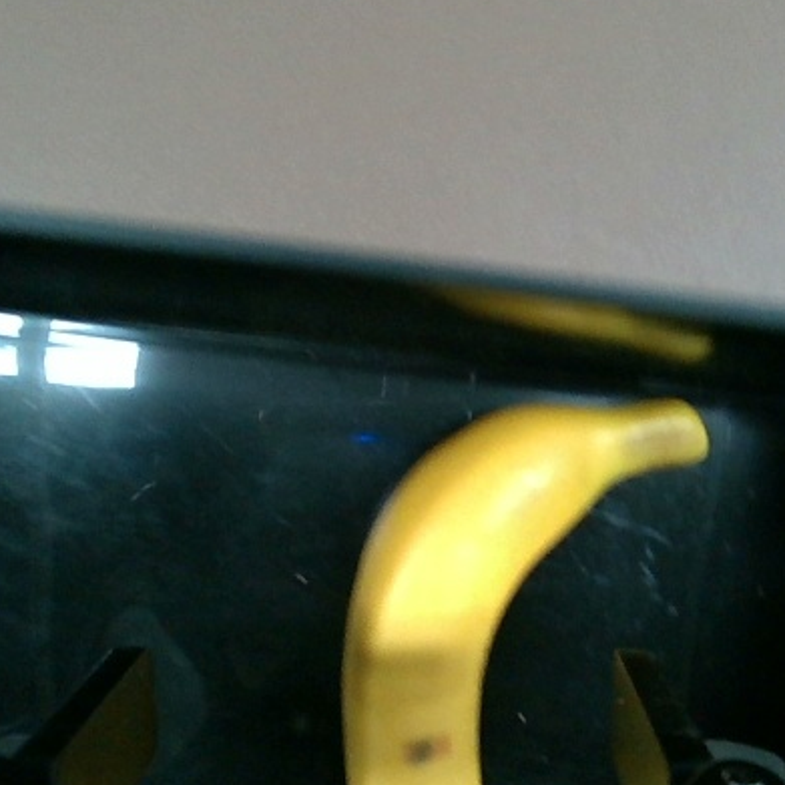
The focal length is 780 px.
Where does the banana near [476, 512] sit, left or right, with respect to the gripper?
right
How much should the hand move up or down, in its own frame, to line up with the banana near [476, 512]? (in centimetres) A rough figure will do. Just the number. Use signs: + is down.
-3
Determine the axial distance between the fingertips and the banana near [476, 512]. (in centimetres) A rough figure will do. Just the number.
3
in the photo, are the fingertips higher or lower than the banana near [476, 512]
lower
